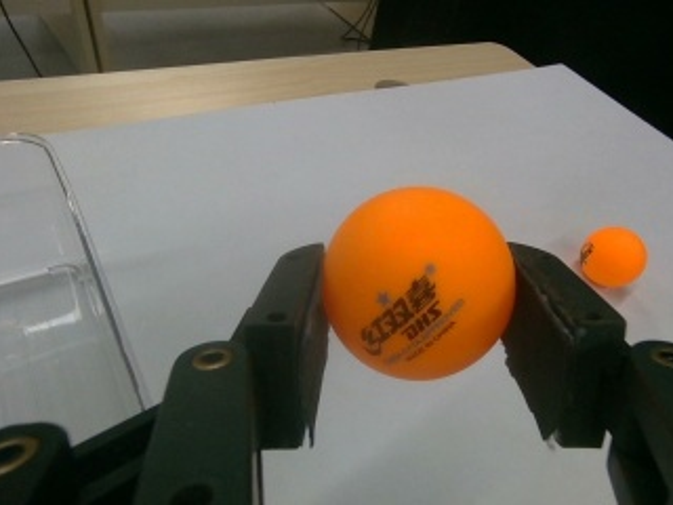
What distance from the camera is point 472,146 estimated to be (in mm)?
384

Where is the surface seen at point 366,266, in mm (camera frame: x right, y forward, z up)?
(5, 72, -2)

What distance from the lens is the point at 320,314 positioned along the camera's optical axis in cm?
8.6

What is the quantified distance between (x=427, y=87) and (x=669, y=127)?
0.653 m

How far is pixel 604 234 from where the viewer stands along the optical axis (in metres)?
0.283

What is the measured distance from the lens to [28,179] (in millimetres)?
220

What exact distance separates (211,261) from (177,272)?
0.059 feet

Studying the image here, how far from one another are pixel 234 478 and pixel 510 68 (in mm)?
628

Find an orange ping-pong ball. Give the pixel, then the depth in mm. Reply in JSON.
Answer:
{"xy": [419, 283], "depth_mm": 68}

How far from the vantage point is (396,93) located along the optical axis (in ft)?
1.371

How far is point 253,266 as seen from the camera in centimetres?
25.7

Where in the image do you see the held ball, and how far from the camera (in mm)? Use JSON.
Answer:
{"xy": [615, 255], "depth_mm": 275}

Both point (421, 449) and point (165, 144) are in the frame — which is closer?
point (421, 449)

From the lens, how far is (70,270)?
23.4 centimetres

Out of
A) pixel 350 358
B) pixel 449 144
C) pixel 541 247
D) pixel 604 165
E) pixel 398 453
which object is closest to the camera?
pixel 398 453

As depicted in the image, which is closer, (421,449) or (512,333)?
(512,333)

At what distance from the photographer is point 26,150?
189 mm

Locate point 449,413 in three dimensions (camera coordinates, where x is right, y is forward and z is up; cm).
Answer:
(5.5, 22.0, -7.9)

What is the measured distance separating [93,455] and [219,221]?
0.713 feet
